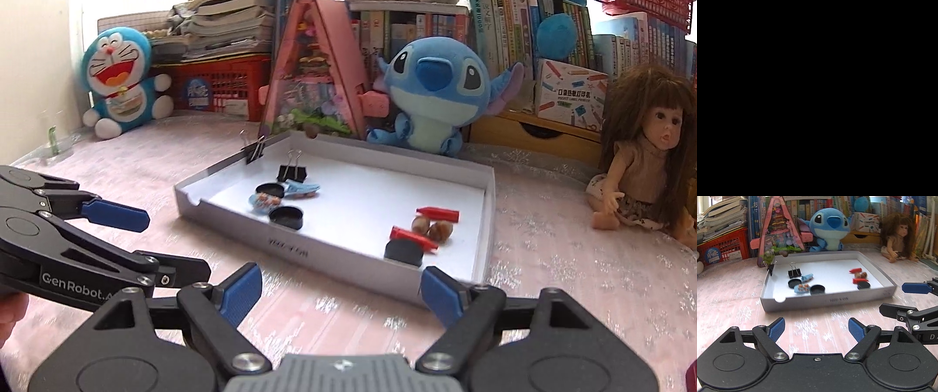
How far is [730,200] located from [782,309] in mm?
460

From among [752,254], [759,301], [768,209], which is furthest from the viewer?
[752,254]

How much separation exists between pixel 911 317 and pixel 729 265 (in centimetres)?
55.8

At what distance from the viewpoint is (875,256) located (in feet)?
1.562

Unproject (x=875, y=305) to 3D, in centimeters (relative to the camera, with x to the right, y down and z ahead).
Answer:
(12.7, 2.6, 25.3)

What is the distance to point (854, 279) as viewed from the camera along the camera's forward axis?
1.025 feet

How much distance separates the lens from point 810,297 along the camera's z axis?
22.4cm

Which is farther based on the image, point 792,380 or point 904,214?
point 904,214

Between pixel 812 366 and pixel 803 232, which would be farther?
pixel 803 232

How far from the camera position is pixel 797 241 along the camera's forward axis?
0.385m

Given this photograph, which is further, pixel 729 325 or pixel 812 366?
pixel 729 325

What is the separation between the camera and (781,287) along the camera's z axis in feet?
0.969

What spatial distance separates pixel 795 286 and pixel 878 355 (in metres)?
0.257

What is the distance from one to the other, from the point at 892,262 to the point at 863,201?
306mm

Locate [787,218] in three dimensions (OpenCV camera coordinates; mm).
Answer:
(-96, -237, 338)

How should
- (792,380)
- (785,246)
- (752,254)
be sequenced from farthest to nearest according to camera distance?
(752,254)
(785,246)
(792,380)

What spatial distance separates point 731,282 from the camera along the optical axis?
1.046 feet

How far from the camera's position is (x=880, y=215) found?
0.479 metres

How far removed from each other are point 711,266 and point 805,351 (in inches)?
21.41

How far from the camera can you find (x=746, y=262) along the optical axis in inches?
16.73

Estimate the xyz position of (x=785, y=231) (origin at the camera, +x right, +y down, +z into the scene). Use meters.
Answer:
(-0.106, -0.204, 0.369)

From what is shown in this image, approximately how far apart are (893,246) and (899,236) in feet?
0.201

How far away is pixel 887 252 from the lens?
472 mm
